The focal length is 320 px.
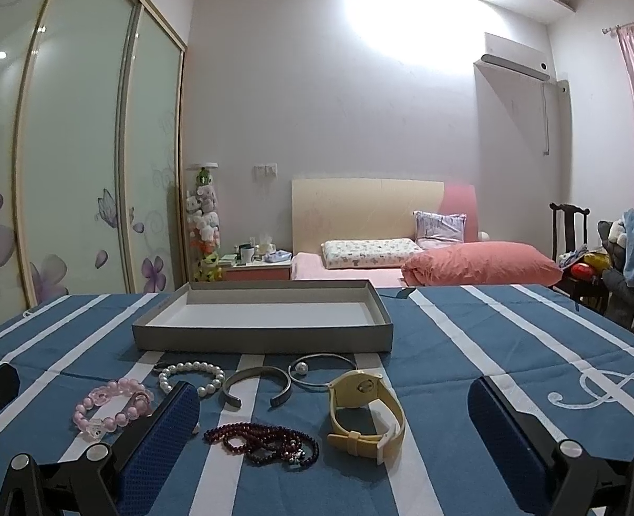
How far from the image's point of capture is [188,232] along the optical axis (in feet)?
7.600

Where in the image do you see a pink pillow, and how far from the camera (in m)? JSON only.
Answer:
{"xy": [481, 263], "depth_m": 1.267}

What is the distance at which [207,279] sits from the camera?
224.6 centimetres

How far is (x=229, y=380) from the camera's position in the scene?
0.295 metres

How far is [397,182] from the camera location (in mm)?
2359

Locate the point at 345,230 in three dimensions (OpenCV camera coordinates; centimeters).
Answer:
(21.1, -20.6, 238.1)

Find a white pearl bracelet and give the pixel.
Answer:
(192, 376)

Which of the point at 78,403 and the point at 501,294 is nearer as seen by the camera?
the point at 78,403

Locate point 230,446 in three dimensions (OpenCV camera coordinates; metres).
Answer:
(-0.067, 0.139, 0.207)

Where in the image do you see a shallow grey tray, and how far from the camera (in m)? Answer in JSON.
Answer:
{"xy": [261, 339], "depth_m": 0.353}

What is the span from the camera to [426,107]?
232.7cm

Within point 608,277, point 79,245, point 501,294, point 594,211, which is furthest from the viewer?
point 594,211

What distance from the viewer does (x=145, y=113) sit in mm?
1685

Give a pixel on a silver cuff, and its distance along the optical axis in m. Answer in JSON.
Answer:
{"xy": [258, 386], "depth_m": 0.295}

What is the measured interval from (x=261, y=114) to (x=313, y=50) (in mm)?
691

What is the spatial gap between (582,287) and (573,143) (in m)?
1.526

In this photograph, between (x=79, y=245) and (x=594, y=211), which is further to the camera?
(x=594, y=211)

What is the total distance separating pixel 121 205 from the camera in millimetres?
1504

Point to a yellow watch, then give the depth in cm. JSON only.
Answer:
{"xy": [366, 420], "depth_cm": 23.9}

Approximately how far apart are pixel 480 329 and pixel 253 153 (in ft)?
7.361

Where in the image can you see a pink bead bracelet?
(111,410)

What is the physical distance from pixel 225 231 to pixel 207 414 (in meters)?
2.280

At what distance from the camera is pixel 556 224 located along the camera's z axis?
6.939ft
